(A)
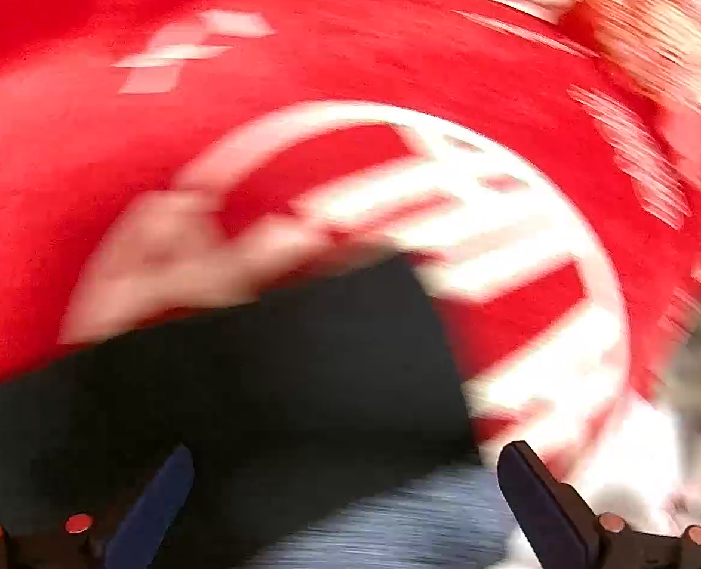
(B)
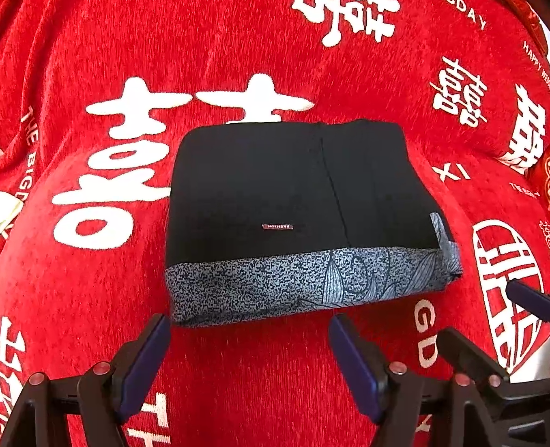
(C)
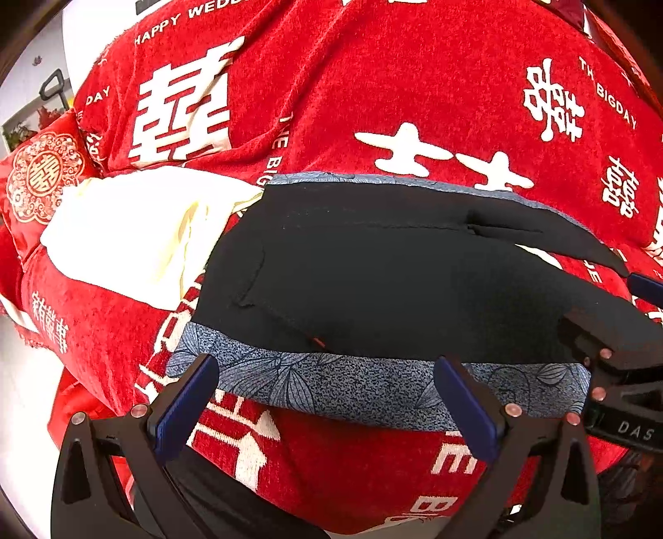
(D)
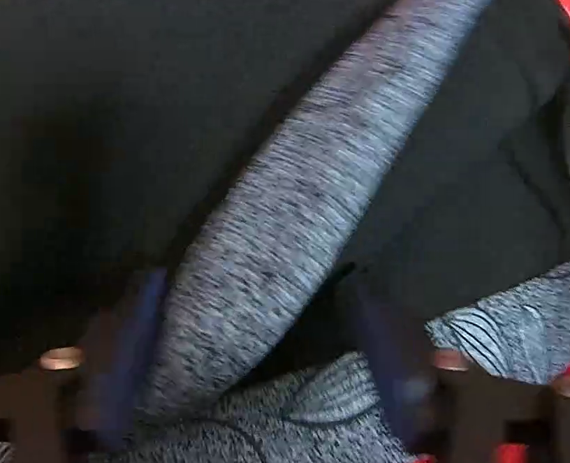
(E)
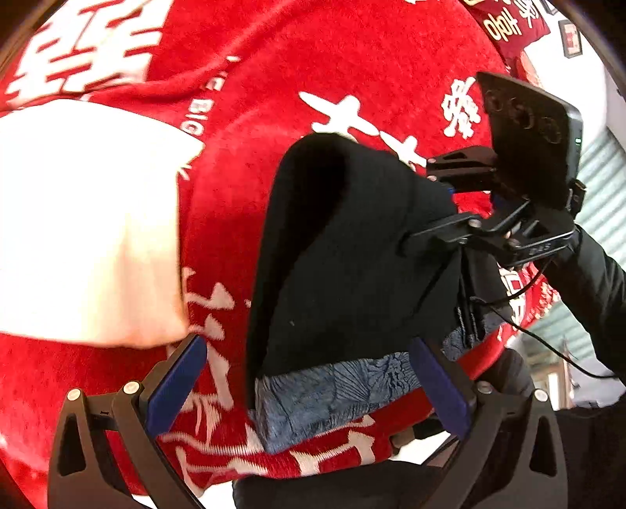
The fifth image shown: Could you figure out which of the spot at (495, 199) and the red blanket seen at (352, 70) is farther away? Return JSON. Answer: {"value": "red blanket seen at (352, 70)"}
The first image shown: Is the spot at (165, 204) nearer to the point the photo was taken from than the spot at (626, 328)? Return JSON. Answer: {"value": true}
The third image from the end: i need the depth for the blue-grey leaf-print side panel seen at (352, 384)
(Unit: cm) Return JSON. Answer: {"value_cm": 17.1}
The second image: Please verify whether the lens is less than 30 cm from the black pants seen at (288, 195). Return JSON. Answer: {"value": true}
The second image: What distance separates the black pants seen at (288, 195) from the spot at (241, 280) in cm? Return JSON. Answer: {"value_cm": 8.1}
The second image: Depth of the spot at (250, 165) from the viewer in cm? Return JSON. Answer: {"value_cm": 21.8}
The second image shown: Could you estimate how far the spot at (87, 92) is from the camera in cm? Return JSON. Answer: {"value_cm": 27.4}
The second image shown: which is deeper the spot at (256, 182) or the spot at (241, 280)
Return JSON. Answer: {"value": "spot at (256, 182)"}
